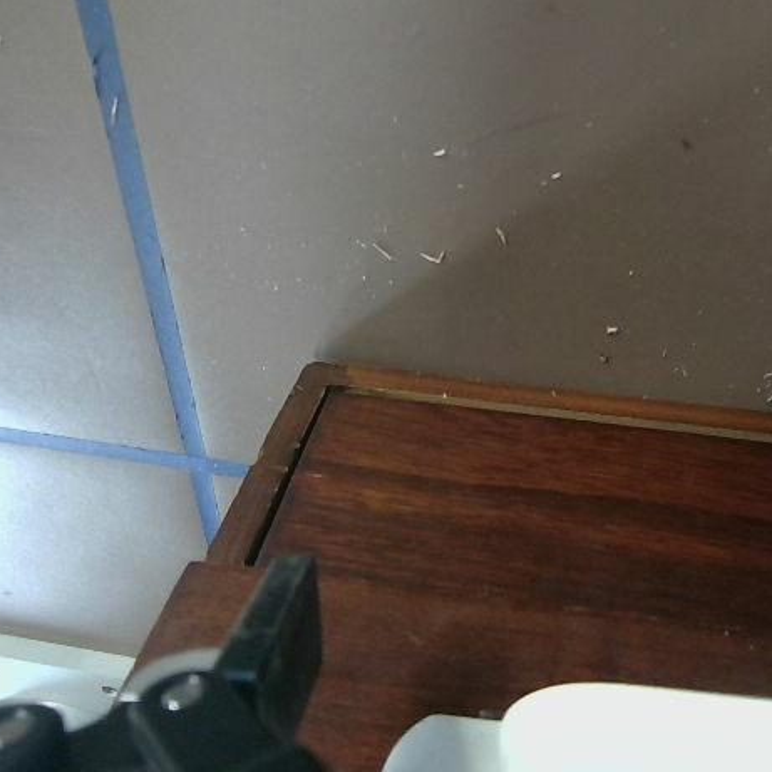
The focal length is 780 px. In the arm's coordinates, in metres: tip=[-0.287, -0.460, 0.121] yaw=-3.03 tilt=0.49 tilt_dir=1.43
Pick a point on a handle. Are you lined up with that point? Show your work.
Handle: pixel (667, 724)
Going straight down, the gripper lands at: (585, 240)
Offset right in the image ~ 0.030 m
Offset up in the image ~ -0.063 m
Image right, in the arm's axes = (cos(yaw), sin(yaw)) = (cos(-3.03), sin(-3.03)) = (-0.994, -0.111)
Image up, in the arm's axes = (-sin(yaw), cos(yaw)) = (0.111, -0.994)
Move = offset right * image right + offset up * image up = 0.030 * (-0.994, -0.111) + (-0.063) * (0.111, -0.994) = (-0.037, 0.059) m
Target = tip + move = (-0.287, -0.460) + (-0.037, 0.059) = (-0.324, -0.401) m
Distance to move = sqrt((-0.037)**2 + 0.059**2) = 0.070 m
Lined up (within 0.02 m)? 0.070 >= 0.02, so no
